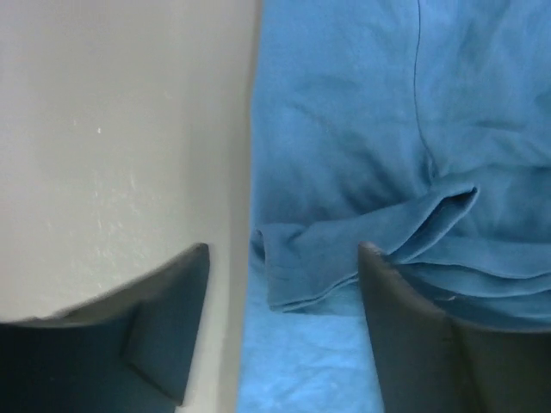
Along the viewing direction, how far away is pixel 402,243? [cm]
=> about 16.2 cm
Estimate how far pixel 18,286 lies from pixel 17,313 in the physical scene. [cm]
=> about 1.8 cm
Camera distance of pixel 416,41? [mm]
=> about 180 mm
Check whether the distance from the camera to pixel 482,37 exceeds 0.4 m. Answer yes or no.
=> no
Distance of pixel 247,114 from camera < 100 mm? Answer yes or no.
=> no
